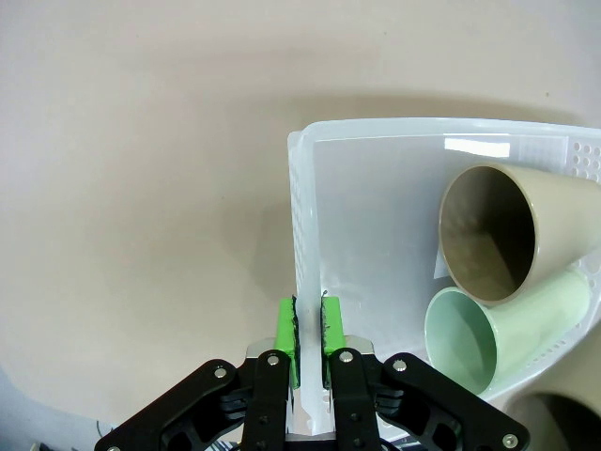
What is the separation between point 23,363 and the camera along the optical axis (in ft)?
1.08

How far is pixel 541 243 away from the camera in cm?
14.3

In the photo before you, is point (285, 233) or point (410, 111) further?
point (285, 233)

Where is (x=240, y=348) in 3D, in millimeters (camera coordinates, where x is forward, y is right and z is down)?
(311, -57, 113)

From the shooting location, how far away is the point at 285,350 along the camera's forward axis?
11.7 cm

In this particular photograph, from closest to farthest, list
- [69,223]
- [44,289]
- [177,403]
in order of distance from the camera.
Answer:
1. [177,403]
2. [69,223]
3. [44,289]

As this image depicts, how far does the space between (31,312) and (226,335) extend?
9.55 inches

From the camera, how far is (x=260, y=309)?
11.56 inches

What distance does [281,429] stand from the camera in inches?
3.04

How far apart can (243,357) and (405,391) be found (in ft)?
0.81

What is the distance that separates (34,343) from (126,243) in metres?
0.23

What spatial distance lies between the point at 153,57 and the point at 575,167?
0.37 meters

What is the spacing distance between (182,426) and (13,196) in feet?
1.02

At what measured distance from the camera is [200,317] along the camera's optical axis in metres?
0.30

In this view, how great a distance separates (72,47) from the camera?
203mm

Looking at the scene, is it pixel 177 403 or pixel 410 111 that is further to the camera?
pixel 410 111

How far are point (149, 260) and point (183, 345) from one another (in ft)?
0.31

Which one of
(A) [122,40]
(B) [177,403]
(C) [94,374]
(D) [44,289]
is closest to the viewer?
(B) [177,403]

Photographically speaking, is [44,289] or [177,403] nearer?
[177,403]

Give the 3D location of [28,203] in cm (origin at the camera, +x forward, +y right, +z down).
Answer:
(25.1, -26.0, -2.6)

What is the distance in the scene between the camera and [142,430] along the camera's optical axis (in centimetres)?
7.5

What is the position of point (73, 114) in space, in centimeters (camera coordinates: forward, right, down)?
(22.5, -18.6, -9.5)

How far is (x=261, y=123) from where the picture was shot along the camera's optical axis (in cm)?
23.5
